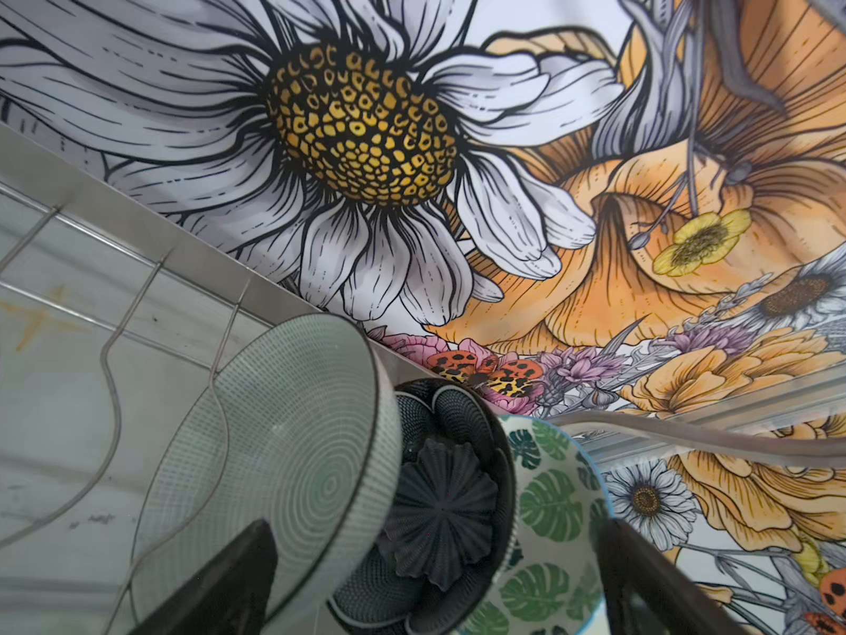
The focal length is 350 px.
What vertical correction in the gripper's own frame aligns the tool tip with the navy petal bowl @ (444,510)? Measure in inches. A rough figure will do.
4 in down.

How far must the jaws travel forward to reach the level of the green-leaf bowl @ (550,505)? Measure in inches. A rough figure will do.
About 4 in.

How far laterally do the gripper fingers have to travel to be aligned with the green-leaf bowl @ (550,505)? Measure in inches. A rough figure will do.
3 in to the right.

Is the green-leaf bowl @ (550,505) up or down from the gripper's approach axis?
Down.

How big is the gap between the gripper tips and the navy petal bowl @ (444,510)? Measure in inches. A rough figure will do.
About 5 in.

